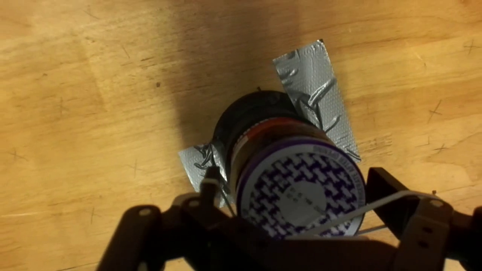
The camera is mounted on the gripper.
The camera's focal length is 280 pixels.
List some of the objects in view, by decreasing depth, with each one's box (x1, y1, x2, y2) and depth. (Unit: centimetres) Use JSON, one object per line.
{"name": "silver duct tape", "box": [178, 142, 234, 207], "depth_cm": 27.2}
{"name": "silver duct tape", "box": [273, 40, 361, 162], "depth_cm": 25.9}
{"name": "black round holder", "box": [212, 90, 313, 183], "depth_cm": 23.6}

